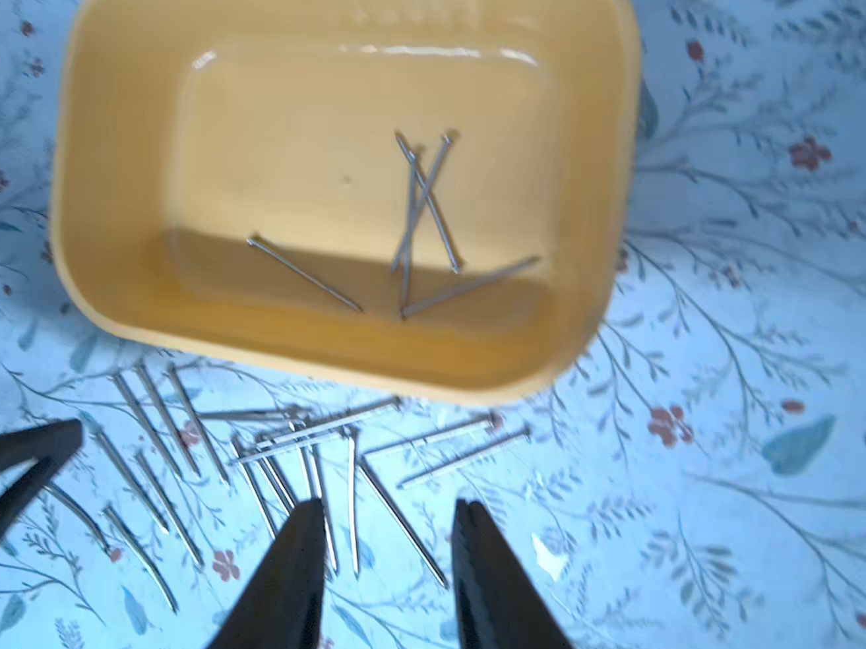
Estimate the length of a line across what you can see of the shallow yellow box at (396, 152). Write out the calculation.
True span ≈ 24.6 cm
Endpoints: (60, 111), (629, 181)
Apparent span = √((629 − 60)² + (181 − 111)²) = 573 px
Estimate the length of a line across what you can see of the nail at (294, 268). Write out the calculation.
True span ≈ 7.4 cm
Endpoints: (249, 237), (357, 311)
Apparent span = √((357 − 249)² + (311 − 237)²) = 131 px
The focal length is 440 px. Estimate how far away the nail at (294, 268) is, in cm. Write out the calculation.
Distance from the camera = focal length × true span / apparent span = 440 × 7.4 / 131 = 24.9 cm
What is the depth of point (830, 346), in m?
0.19
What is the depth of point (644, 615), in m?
0.21
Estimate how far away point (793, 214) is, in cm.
19.8
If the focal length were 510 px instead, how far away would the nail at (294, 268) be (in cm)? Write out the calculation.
Distance from the camera = focal length × true span / apparent span = 510 × 7.4 / 131 = 28.8 cm
